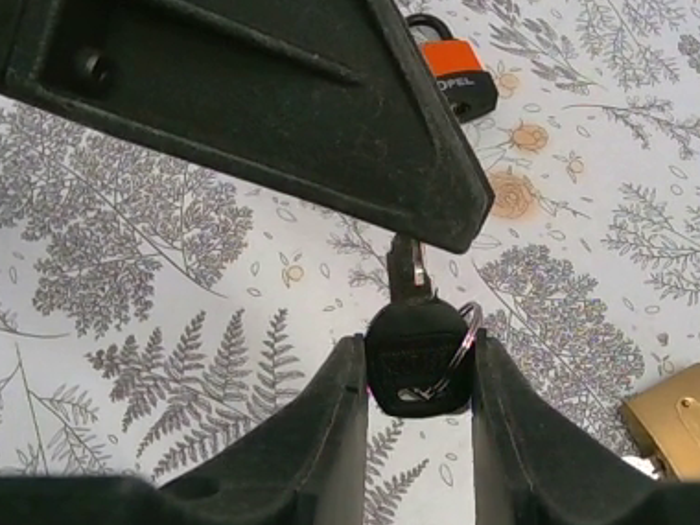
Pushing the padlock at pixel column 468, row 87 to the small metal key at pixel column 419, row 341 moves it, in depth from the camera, closer
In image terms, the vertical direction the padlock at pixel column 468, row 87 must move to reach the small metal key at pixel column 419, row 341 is down.
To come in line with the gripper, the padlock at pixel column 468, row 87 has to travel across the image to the left.
